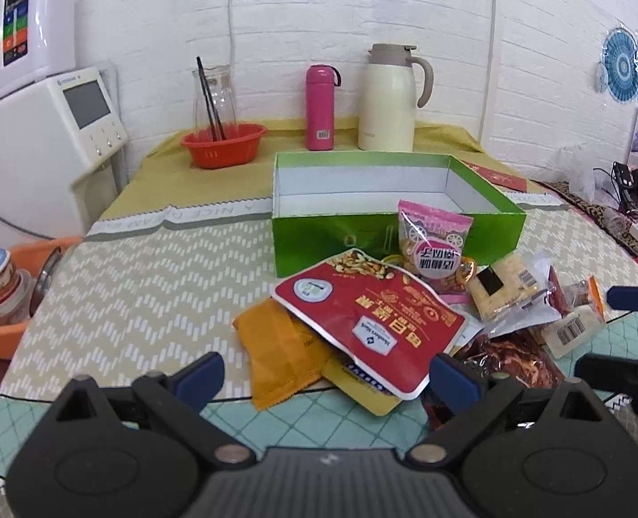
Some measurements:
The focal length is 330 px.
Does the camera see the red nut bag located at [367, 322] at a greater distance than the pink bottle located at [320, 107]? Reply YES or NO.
NO
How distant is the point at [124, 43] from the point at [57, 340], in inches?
About 27.7 inches
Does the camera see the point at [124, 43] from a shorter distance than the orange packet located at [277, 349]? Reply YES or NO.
NO
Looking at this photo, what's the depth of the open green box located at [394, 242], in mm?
About 329 millimeters
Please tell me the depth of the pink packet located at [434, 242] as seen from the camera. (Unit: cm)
About 29.1 centimeters
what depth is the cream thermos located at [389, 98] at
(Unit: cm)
About 65.8 centimeters
